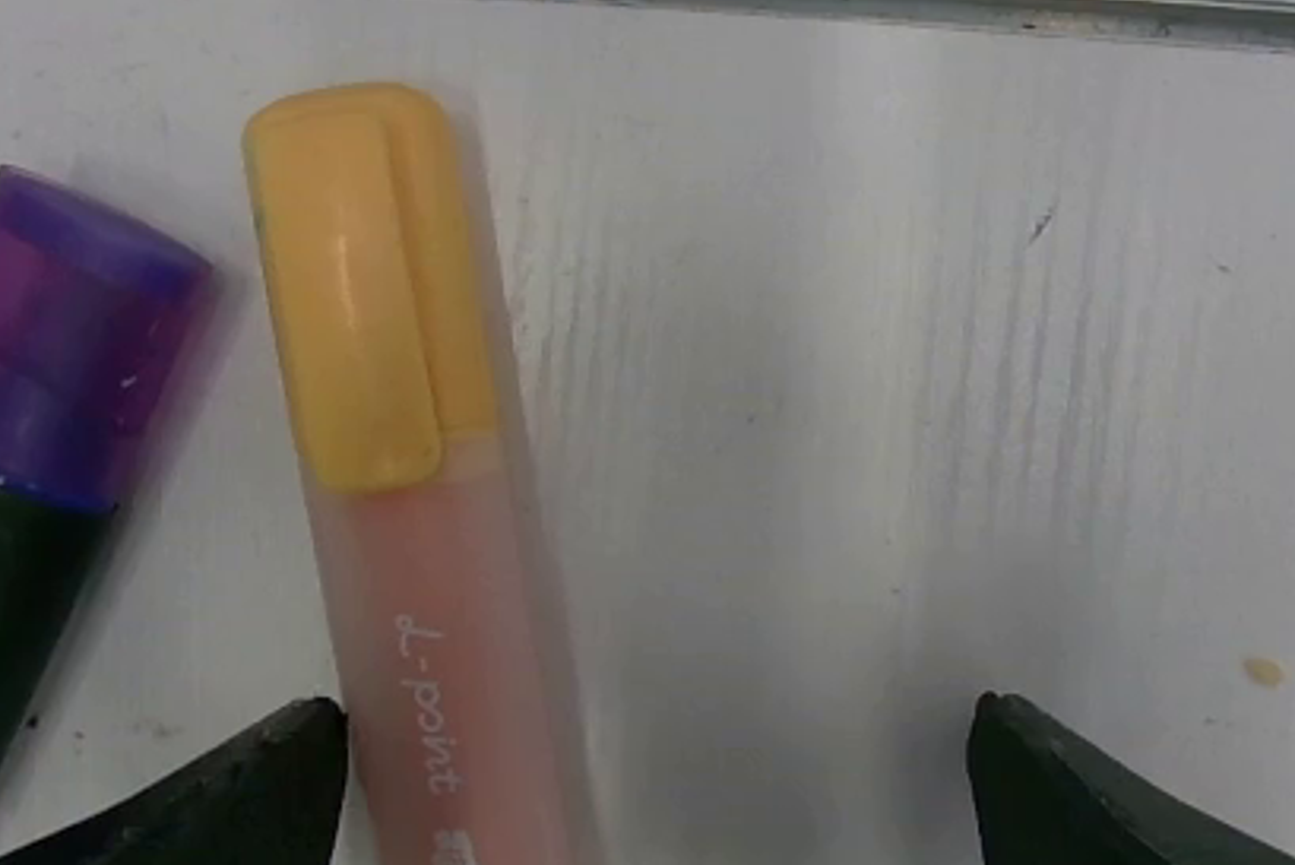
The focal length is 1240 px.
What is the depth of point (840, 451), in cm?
14.9
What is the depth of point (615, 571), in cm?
15.1
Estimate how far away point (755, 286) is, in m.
0.15
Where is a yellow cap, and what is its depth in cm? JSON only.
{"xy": [365, 242], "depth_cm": 13.8}
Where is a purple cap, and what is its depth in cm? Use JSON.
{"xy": [71, 299], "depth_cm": 13.7}
